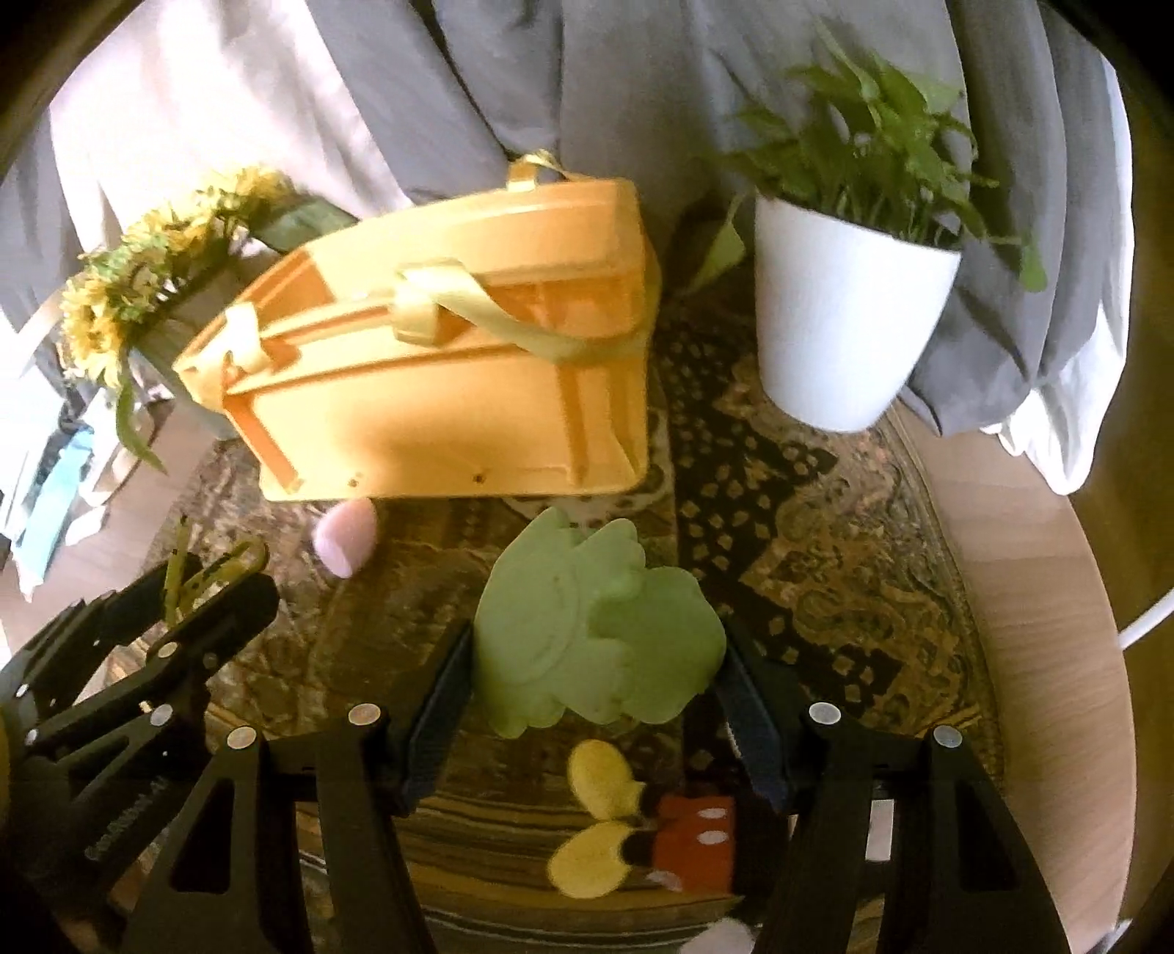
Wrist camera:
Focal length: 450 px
* **the white pot at (850, 299) range from camera:** 8.0 inches
* **the orange bin at (458, 346) range from camera:** 7.2 inches
* **the white potted plant at (866, 213) range from camera:** 7.7 inches
* **the green soft toy at (593, 634) range from camera:** 3.5 inches
